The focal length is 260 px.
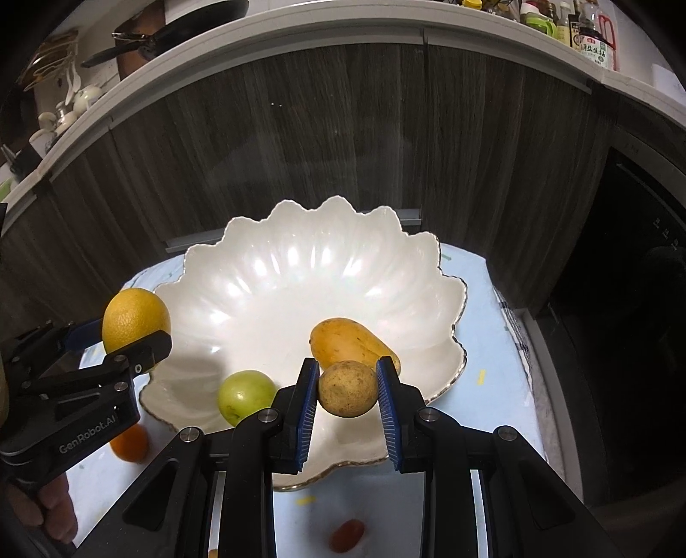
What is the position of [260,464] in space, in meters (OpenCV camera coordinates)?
(-0.021, 0.041, 0.053)

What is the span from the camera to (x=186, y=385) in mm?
192

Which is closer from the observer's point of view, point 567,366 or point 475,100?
point 475,100

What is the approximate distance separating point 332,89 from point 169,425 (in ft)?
1.459

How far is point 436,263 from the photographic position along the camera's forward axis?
216mm

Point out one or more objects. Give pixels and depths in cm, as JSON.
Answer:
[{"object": "yellow mango", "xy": [350, 344], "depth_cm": 19.6}, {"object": "small brown round fruit", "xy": [347, 389], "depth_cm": 10.0}, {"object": "green fruit", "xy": [246, 398], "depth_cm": 16.4}]

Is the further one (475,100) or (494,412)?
(475,100)

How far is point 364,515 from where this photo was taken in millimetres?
140

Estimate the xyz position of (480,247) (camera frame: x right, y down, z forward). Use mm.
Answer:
(298, -106, 531)

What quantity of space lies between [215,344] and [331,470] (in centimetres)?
18.2

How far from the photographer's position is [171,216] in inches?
18.23

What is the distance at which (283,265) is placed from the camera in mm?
298

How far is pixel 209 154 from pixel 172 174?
0.099 m

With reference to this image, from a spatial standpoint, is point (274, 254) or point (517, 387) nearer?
point (517, 387)

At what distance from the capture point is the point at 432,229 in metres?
0.503

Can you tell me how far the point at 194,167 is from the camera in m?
0.388

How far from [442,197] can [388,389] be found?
0.447 meters

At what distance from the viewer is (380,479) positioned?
0.518ft
